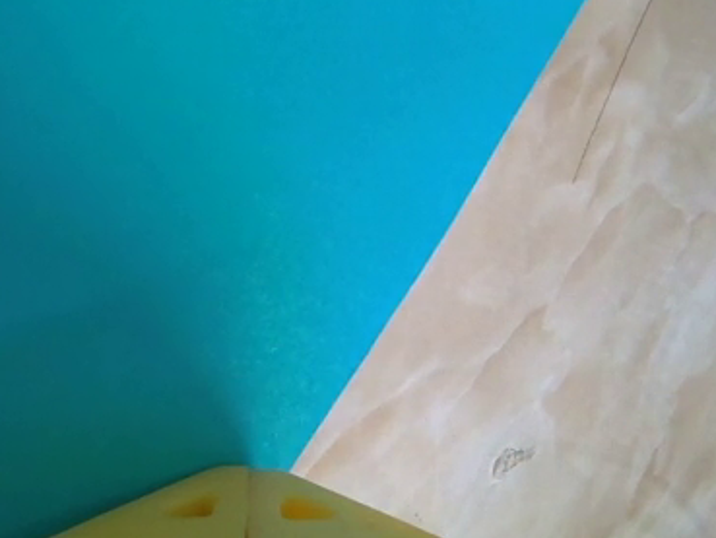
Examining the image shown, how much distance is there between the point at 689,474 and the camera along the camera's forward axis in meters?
0.232

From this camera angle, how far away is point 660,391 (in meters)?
0.190

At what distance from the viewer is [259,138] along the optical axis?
0.255 ft

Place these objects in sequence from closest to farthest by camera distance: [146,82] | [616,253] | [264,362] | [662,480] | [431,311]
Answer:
[146,82]
[264,362]
[431,311]
[616,253]
[662,480]

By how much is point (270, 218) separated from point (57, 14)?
0.032 m

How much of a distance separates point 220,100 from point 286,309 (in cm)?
2.7

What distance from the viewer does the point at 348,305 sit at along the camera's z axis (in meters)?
0.097

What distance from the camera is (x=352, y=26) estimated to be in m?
0.082

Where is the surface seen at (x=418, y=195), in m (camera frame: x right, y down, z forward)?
(0.007, -0.009, 0.100)

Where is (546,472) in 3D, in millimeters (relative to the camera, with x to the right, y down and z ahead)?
(36, 40, 159)

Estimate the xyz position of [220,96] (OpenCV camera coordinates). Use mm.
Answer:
(-13, -17, 72)

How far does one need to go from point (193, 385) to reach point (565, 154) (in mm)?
70

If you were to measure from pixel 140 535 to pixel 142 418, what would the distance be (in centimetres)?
1.2

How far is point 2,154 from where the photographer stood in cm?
5.9

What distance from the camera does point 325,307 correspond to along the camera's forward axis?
9.4 cm

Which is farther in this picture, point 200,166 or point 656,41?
point 656,41

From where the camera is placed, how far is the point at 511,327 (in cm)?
12.9

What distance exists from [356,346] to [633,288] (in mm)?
79

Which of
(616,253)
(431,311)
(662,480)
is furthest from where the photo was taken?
(662,480)

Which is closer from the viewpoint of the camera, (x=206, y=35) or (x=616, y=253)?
(x=206, y=35)

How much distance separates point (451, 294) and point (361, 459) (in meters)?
0.027

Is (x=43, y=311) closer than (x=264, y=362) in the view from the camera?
Yes

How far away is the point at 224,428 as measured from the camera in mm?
89
